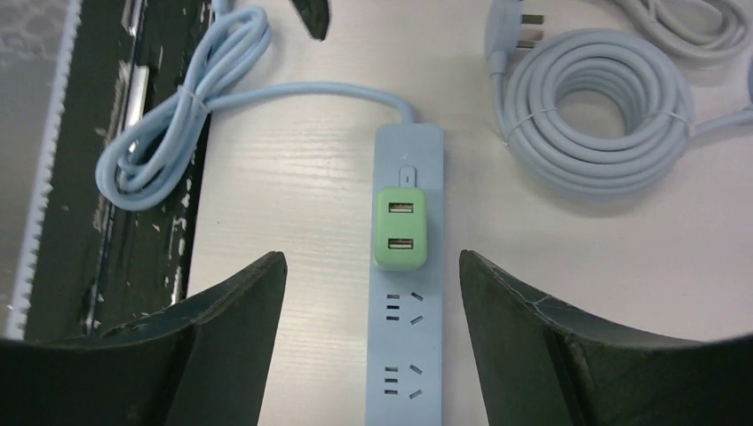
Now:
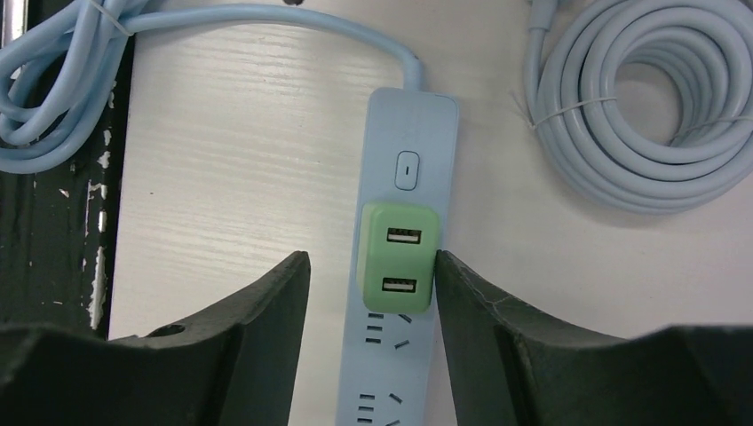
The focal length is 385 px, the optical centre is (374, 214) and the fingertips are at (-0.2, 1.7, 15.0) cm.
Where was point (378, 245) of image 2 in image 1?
[383, 217]
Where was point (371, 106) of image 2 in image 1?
[377, 137]
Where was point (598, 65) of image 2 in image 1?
[539, 87]
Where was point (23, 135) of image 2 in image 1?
[136, 183]
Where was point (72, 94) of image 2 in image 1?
[169, 154]
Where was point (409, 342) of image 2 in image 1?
[423, 317]
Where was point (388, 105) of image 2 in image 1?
[389, 134]
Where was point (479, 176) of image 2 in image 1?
[470, 186]
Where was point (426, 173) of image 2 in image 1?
[422, 179]
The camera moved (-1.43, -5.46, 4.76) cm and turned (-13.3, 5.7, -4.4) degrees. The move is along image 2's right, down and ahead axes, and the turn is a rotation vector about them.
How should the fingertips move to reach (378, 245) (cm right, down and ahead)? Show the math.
In image 1: (383, 217)
Lens distortion: small
With the camera's turn undone = (383, 217) rotated by (13.3, -5.7, 4.4) degrees = (347, 125)
Shift in y = 125 − 245 = -120 px
Pixels from centre = 125 − 214 = -89 px
Depth = (focal length × move down − pixels from centre × move ahead) / shift = (385 × (-5.46) − (-89) × 4.76) / (-120) = (-2102.1 − (-423.64)) / (-120) = -1678.46 / (-120) = 14.0 cm
Right of the camera = (x − centre x) × depth / focal length = (378 − 374) × 14.0 / 385 = 0.1 cm
Down from the camera = (y − centre y) × depth / focal length = (245 − 214) × 14.0 / 385 = 1.1 cm
From the fingertips = (right, down, depth) − fingertips = (0.1, 1.1, 14.0) − (-0.2, 1.7, 15.0) = (0.3, -0.6, -1.0) cm
If I closed now, would that point be between the fingertips? maybe
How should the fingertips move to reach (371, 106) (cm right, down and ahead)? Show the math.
In image 1: (377, 137)
Lens distortion: small
With the camera's turn undone = (377, 137) rotated by (13.3, -5.7, 4.4) degrees = (347, 36)
Shift in y = 36 − 106 = -70 px
Pixels from centre = 36 − 214 = -178 px
Depth = (focal length × move down − pixels from centre × move ahead) / shift = (385 × (-5.46) − (-178) × 4.76) / (-70) = (-2102.1 − (-847.28)) / (-70) = -1254.82 / (-70) = 17.9 cm
Right of the camera = (x − centre x) × depth / focal length = (371 − 374) × 17.9 / 385 = -0.1 cm
Down from the camera = (y − centre y) × depth / focal length = (106 − 214) × 17.9 / 385 = -5.0 cm
From the fingertips = (right, down, depth) − fingertips = (-0.1, -5.0, 17.9) − (-0.2, 1.7, 15.0) = (0.1, -6.7, 2.9) cm
If I closed now, would that point be between the fingertips? no
